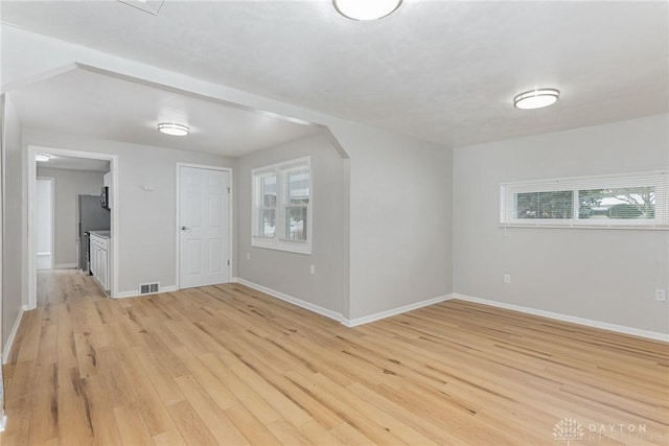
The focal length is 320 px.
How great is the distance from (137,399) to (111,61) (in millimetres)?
2315

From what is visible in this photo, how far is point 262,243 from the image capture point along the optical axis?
17.8 feet

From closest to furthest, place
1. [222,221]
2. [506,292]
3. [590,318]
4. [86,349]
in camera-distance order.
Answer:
[86,349] < [590,318] < [506,292] < [222,221]

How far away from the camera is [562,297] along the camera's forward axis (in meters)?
4.01

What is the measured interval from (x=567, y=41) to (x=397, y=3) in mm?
1222

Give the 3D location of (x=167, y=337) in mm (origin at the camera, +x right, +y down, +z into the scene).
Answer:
(-1721, 1187, 3318)

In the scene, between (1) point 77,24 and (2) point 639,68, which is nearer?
(1) point 77,24

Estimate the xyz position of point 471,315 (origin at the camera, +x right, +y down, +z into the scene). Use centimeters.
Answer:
(179, 121, 419)

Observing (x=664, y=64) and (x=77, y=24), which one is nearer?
(x=77, y=24)

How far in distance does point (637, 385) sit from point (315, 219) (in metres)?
3.47

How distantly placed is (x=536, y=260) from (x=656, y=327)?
1.28m

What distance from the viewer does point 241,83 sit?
2.62 m

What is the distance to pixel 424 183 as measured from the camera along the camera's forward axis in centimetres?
466

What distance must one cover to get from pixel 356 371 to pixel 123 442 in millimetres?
1609

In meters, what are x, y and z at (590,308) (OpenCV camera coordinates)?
(3.02, 1.01, 3.80)

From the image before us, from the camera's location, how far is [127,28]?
188cm

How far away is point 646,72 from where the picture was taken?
2436 millimetres

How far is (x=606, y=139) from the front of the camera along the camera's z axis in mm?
3693

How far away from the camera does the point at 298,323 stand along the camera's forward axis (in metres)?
3.85

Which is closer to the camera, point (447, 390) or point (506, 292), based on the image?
point (447, 390)

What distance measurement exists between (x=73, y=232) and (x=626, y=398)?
10230mm

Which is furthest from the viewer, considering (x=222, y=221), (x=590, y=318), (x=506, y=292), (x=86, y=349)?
(x=222, y=221)

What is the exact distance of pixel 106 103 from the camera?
10.6 feet
